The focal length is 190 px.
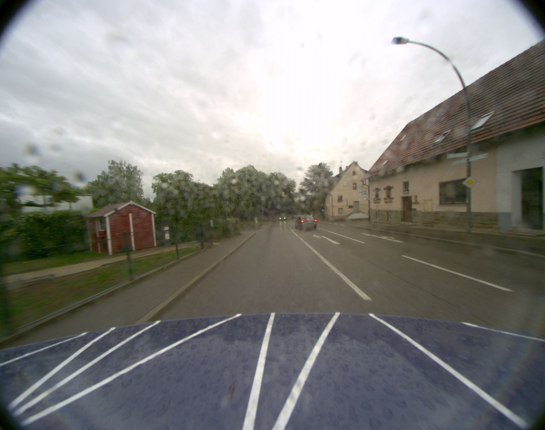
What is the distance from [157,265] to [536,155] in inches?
608

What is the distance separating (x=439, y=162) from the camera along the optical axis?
1249 centimetres

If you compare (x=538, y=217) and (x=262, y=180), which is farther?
(x=262, y=180)

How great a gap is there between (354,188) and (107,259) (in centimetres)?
3673

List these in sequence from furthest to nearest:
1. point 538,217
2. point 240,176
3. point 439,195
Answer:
point 240,176 > point 439,195 > point 538,217

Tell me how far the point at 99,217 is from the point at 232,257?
19.3ft

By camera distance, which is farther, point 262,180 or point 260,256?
point 262,180

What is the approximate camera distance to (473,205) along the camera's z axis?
10.5 m

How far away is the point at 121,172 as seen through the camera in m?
41.2

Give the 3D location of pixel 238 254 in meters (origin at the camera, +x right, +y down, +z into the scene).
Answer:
(-1.54, 1.65, 8.33)

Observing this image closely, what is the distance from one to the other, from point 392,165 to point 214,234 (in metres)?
16.6

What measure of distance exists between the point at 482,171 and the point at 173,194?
16.1 meters

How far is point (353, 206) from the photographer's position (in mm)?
36342

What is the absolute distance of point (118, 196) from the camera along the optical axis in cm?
4173

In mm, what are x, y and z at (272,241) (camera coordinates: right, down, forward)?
(-85, 1545, 12124)

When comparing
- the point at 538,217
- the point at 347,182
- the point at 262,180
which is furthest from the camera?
the point at 262,180

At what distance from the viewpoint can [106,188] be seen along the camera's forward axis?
40688mm

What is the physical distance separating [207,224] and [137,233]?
3446 mm

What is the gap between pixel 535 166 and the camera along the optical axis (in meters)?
7.91

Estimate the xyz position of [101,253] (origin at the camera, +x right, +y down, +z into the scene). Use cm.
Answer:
(-748, 157, 832)

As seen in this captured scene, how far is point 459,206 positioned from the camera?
11.4 m

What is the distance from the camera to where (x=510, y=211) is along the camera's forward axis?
8.90 m

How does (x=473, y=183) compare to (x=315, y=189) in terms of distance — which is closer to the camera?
(x=473, y=183)
